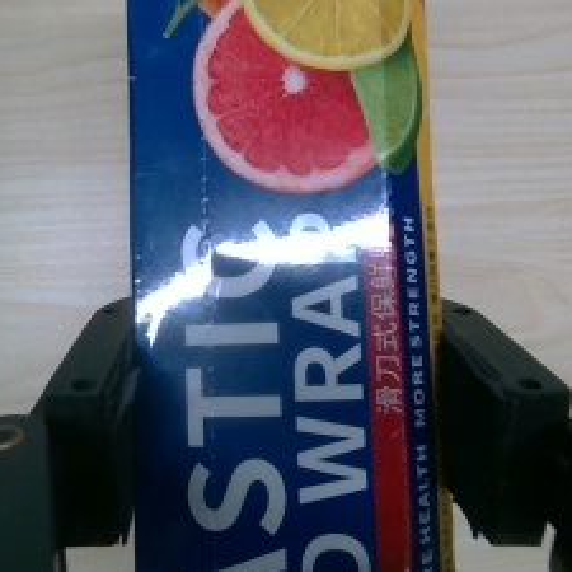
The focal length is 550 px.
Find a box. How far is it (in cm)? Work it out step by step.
Location: (291, 502)
Opposite edges: (135, 303), (438, 300)
Size in pixels = √((438 − 135)² + (303 − 300)²) = 303 px
Physical size ≈ 4.3 cm
Depth = focal length × physical size / size in pixels = 550 × 4.3 / 303 = 7.8 cm
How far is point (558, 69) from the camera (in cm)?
26.2
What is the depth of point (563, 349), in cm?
25.3
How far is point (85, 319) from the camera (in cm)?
23.1
